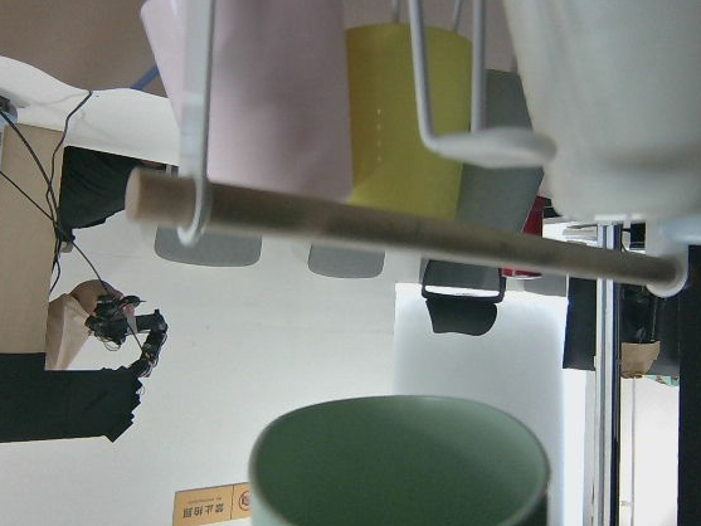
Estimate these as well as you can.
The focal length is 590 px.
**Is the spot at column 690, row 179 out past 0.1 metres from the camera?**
Yes

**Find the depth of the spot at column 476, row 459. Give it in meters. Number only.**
0.170

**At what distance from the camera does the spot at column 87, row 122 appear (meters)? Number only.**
0.995

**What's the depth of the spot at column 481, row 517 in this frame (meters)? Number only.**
0.166

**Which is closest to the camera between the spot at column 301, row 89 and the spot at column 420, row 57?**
spot at column 420, row 57

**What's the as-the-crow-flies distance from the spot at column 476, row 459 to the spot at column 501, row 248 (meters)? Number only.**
0.072

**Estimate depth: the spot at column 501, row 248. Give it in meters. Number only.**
0.203

